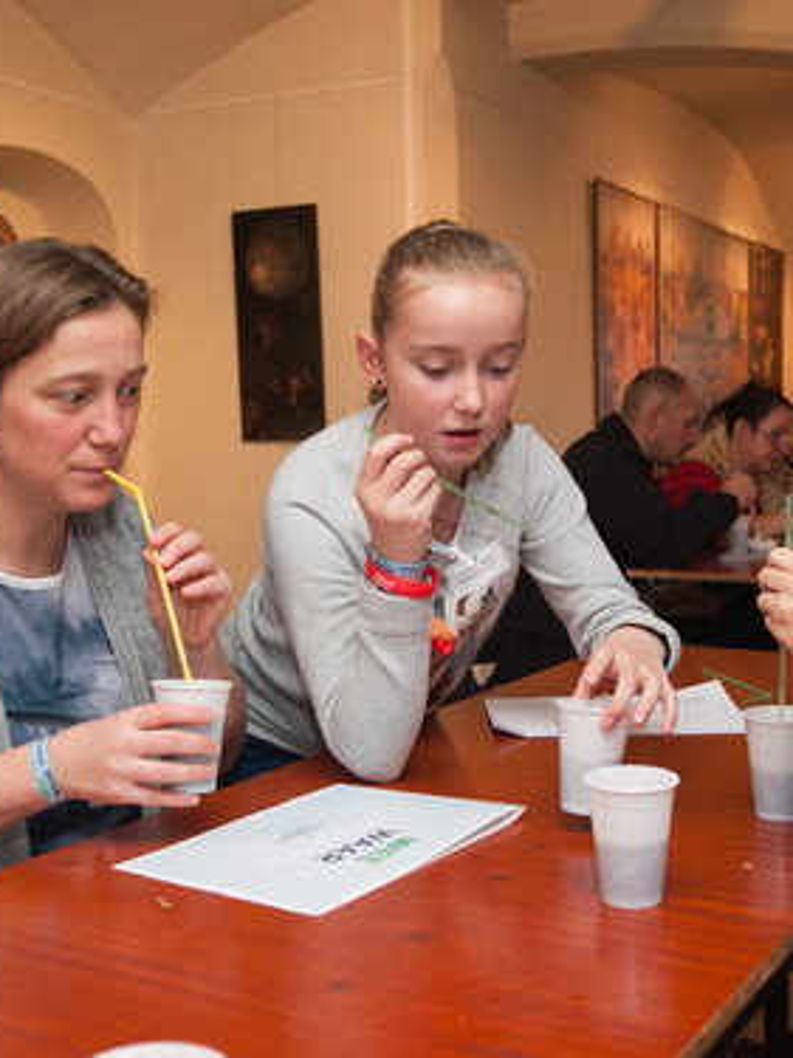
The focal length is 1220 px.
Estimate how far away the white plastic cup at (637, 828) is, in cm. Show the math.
Edge pixels: (632, 764), (632, 910)
True size ≈ 13.0 cm
Apparent size = 910 − 764 = 146 px
Depth = focal length × true size / apparent size = 1220 × 13.0 / 146 = 108.6 cm
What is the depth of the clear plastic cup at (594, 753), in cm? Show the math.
Edge pixels: (583, 698), (585, 817)
True size ≈ 12.8 cm
Apparent size = √((585 − 583)² + (817 − 698)²) = 119 px
Depth = focal length × true size / apparent size = 1220 × 12.8 / 119 = 131.2 cm
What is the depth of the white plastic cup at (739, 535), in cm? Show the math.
Edge pixels: (742, 514), (738, 556)
True size ≈ 16.5 cm
Apparent size = √((742 − 738)² + (556 − 514)²) = 42 px
Depth = focal length × true size / apparent size = 1220 × 16.5 / 42 = 479.3 cm
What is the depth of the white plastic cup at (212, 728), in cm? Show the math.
Edge pixels: (191, 679), (191, 793)
True size ≈ 11.8 cm
Apparent size = 793 − 679 = 114 px
Depth = focal length × true size / apparent size = 1220 × 11.8 / 114 = 126.3 cm
